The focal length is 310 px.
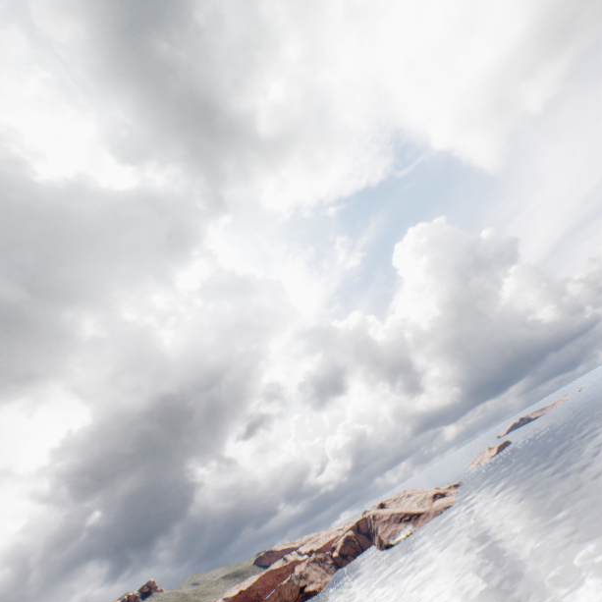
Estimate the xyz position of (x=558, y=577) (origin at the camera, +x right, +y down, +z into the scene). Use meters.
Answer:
(30.10, 32.55, 36.53)

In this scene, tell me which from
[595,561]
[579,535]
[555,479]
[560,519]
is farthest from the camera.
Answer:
[555,479]

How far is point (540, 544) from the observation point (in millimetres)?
46427

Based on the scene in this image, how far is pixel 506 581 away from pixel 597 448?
5334 cm

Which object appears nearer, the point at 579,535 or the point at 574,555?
the point at 574,555

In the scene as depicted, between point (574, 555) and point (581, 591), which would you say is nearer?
point (581, 591)

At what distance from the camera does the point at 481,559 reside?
53334mm

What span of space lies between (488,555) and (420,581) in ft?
49.9

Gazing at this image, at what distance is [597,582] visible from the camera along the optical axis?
32.0 meters

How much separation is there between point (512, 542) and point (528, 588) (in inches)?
704

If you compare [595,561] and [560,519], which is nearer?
[595,561]

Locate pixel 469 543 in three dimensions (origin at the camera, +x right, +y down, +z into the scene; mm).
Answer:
(34463, 49782, 63678)

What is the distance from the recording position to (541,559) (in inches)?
1672

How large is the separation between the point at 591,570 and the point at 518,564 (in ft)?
43.7

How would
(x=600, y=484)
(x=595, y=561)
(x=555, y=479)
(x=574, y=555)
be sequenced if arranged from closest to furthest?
1. (x=595, y=561)
2. (x=574, y=555)
3. (x=600, y=484)
4. (x=555, y=479)

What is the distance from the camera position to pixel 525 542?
163 ft

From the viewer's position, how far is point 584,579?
33.5 meters

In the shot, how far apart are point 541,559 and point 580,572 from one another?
8.78 m

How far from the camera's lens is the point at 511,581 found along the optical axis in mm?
41496

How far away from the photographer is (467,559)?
2236 inches

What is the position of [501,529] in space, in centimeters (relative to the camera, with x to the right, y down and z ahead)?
(3908, 4489, 6099)

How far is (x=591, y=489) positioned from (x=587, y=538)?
62.3ft

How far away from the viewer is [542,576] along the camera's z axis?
126 feet
